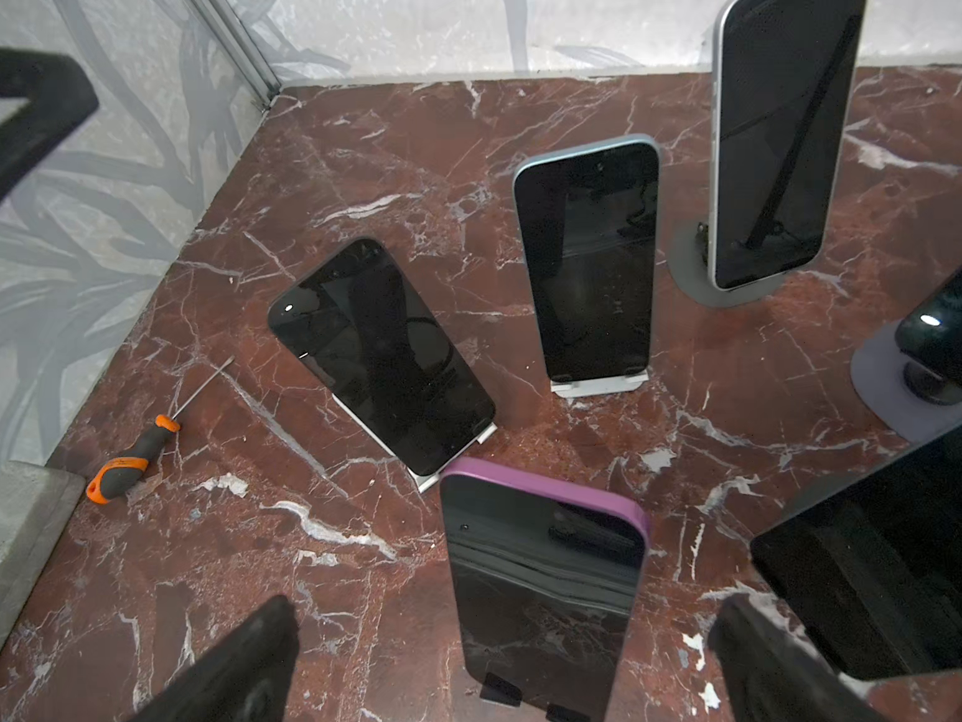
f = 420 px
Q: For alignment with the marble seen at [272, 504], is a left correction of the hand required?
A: Yes
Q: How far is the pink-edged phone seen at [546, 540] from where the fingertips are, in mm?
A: About 52 mm from the pink-edged phone seen at [546, 540].
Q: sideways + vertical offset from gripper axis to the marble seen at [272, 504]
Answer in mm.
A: To center the marble seen at [272, 504] on the tool axis, the gripper moves 184 mm left and 146 mm down.
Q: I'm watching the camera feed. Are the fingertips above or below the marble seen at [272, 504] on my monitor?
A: The fingertips appear below the marble seen at [272, 504] in the picture.
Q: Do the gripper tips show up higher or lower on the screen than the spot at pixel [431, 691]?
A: In the image, the gripper tips appear higher than the spot at pixel [431, 691].
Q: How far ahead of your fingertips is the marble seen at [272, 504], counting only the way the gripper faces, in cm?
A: Approx. 19.3 cm.
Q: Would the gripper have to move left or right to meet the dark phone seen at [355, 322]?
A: Going by the photo, left.
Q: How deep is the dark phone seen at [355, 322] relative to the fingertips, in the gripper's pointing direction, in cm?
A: Something like 15.5 cm.
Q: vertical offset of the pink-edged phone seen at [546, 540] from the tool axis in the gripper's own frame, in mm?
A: In the gripper's frame, the vertical correction needed to align with the pink-edged phone seen at [546, 540] is 24 mm down.
